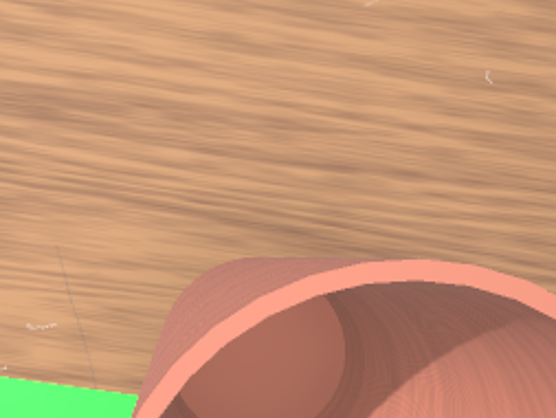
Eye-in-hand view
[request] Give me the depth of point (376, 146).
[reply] Its depth is about 21.1 cm.
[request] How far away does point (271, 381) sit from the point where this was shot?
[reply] Somewhere near 20.3 cm.
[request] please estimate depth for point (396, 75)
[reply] Around 21.1 cm.
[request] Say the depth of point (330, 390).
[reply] About 20.7 cm.
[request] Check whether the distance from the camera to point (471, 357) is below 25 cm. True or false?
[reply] True.
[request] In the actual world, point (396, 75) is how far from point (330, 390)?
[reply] ~10.0 cm
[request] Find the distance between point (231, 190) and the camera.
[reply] Looks like 20.1 cm.
